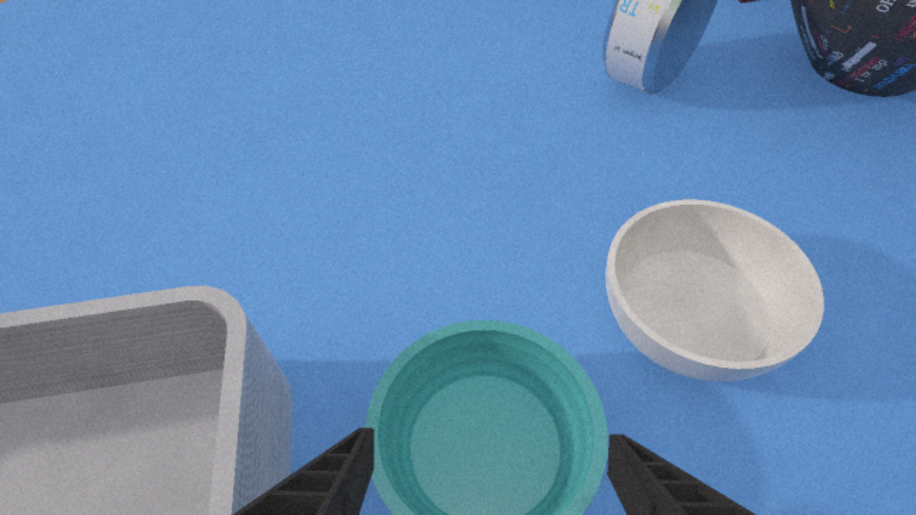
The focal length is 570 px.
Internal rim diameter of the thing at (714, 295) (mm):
84
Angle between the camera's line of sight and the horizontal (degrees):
53
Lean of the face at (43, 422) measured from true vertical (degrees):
90
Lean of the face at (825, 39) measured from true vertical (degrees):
31
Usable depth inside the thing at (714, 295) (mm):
27
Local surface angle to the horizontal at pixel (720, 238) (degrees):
70
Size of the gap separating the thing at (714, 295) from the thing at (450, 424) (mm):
30
